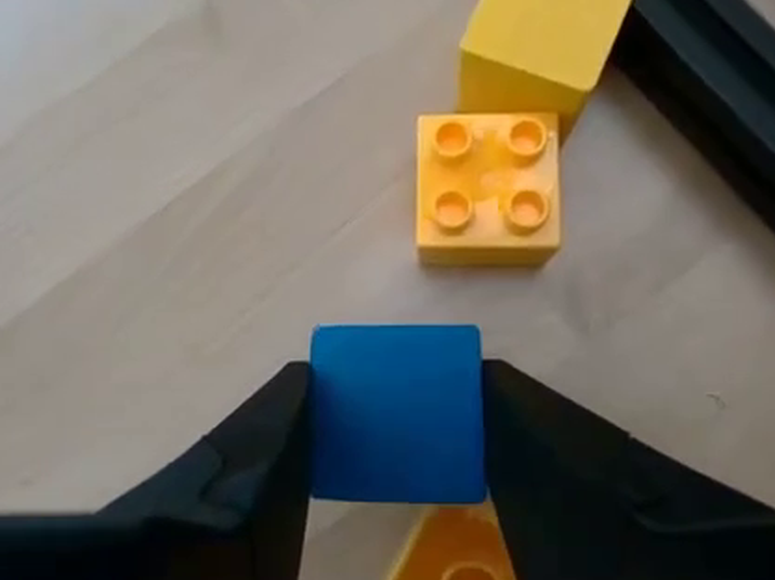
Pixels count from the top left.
Prompt: Which direction, left or right, would the small blue cube @ 396,408 need to go to end up on the other side of the yellow cube @ 545,17 as seen by the camera?
Response: right

Prompt: If the left half of the photo were blacked out, could you still see the yellow cube @ 545,17?
Response: yes

Prompt: If a horizontal line swept down the image from its top edge, which would it touch first, the yellow square studded brick @ 489,184 or the small blue cube @ 396,408?
Response: the yellow square studded brick

